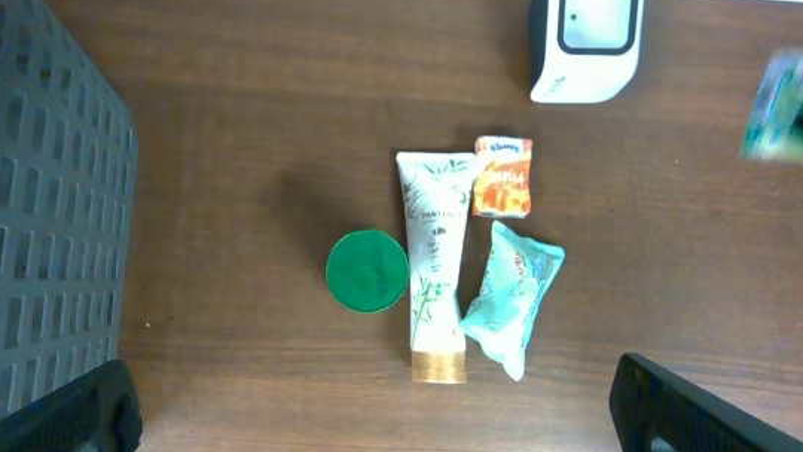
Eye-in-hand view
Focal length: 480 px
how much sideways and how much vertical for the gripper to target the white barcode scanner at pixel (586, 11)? Right by 188 millimetres, up by 46 millimetres
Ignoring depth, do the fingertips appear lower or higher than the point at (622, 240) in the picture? Lower
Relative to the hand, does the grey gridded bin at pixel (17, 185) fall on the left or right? Left
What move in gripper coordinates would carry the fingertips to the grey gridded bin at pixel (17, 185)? Left by 200 millimetres, down by 30 millimetres, forward by 173 millimetres
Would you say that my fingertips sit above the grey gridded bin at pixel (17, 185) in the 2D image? No
